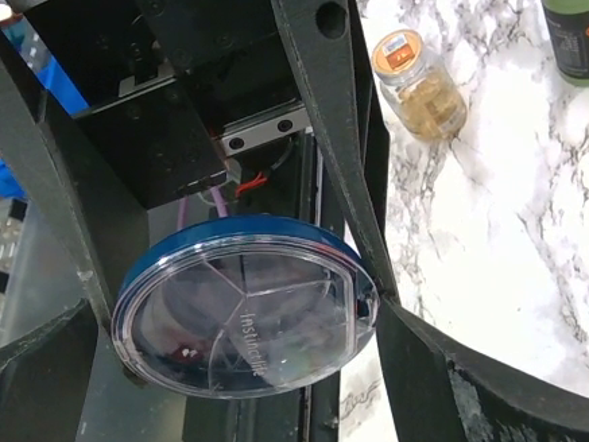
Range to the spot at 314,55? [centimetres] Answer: 14.2
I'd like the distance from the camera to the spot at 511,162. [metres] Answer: 0.419
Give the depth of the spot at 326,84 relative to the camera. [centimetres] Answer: 14.3
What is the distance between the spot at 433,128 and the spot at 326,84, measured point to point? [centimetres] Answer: 31.5
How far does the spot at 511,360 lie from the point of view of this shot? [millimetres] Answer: 364
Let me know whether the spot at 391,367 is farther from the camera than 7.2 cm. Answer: yes
